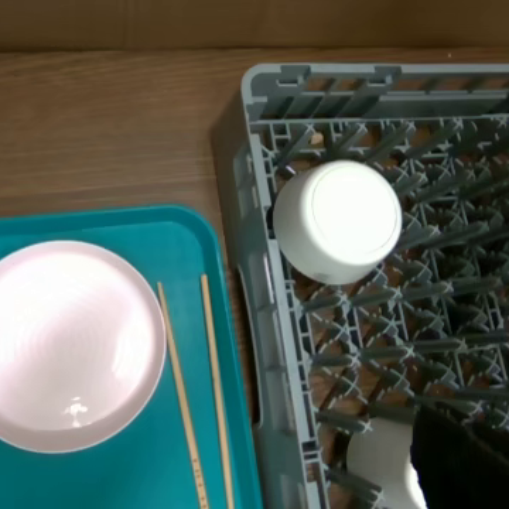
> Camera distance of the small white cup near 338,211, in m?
Roughly 0.400 meters from the viewpoint.
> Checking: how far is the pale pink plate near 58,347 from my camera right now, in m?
Somewhere near 0.425 meters.
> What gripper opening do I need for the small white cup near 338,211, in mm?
I'd say 112 millimeters.
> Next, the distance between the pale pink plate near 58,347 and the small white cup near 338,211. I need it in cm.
I'd say 28.1 centimeters.
